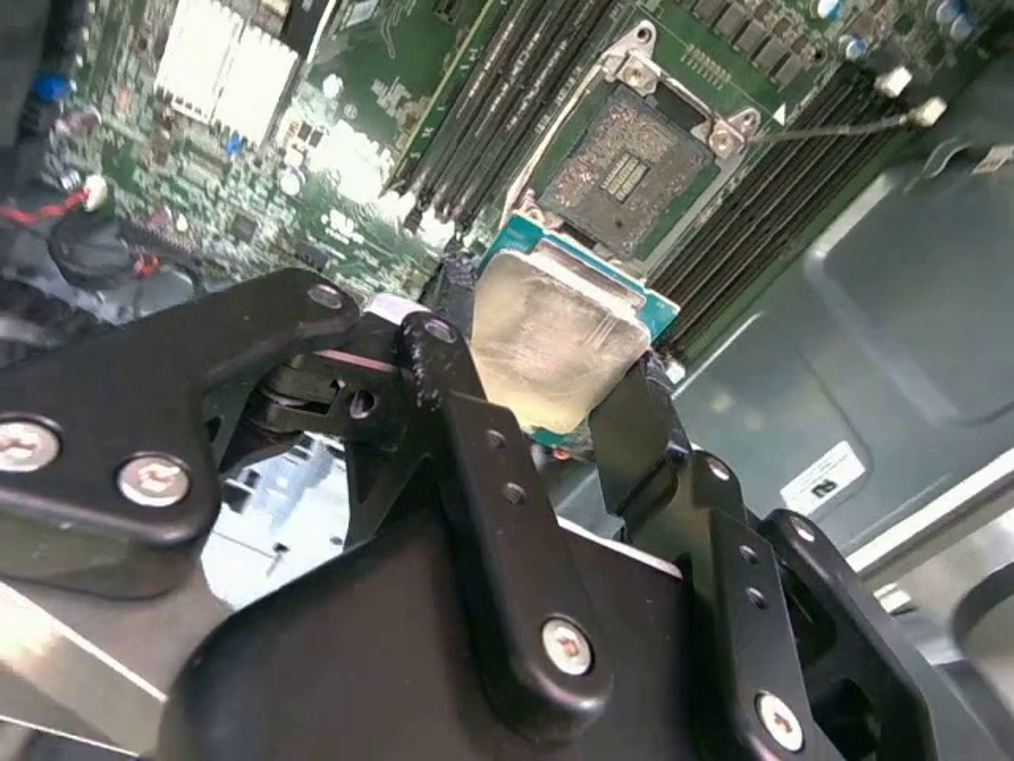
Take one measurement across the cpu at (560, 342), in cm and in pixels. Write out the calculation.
Actual size ≈ 4.2 cm
Opposite edges: (473, 286), (618, 380)
Size in pixels = √((618 - 473)² + (380 - 286)²) = 173 px
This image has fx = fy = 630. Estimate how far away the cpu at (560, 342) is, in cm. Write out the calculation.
Distance from the camera = focal length × actual size / size in pixels = 630 × 4.2 / 173 = 15.3 cm
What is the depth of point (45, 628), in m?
0.054
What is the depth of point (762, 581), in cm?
8.8
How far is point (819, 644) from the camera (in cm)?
9.8
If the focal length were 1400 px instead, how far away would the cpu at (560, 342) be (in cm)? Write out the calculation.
Distance from the camera = focal length × actual size / size in pixels = 1400 × 4.2 / 173 = 34.0 cm
